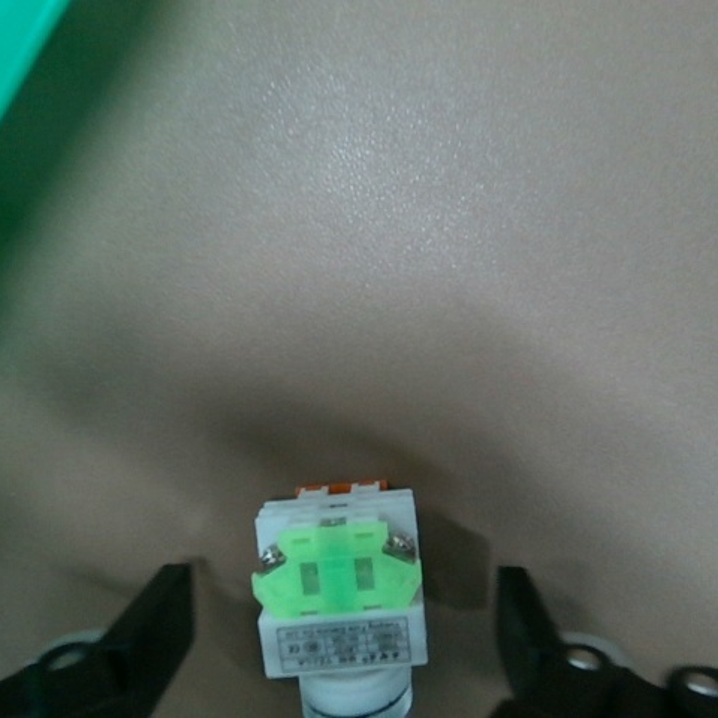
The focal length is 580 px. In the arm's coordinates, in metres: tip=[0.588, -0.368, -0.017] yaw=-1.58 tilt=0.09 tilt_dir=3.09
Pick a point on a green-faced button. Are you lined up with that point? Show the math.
Green-faced button: at (338, 596)
Where the gripper would land: (345, 584)
Error right in the image ~ 0.001 m
Error up in the image ~ 0.014 m (measured in the arm's xy plane; from this camera angle, the point appears below the landing spot)
Image right, in the arm's axes = (cos(yaw), sin(yaw)) = (cos(-1.58), sin(-1.58)) = (-0.009, -1.000)
Image up, in the arm's axes = (-sin(yaw), cos(yaw)) = (1.000, -0.009)
Move = error right * image right + error up * image up = 0.001 * (-0.009, -1.000) + 0.014 * (1.000, -0.009) = (0.014, -0.001) m
Goal = tip + move = (0.588, -0.368) + (0.014, -0.001) = (0.602, -0.369) m
Distance to move = sqrt(0.014**2 + (-0.001)**2) = 0.014 m
Lined up (within 0.02 m)? 0.014 < 0.02, so yes
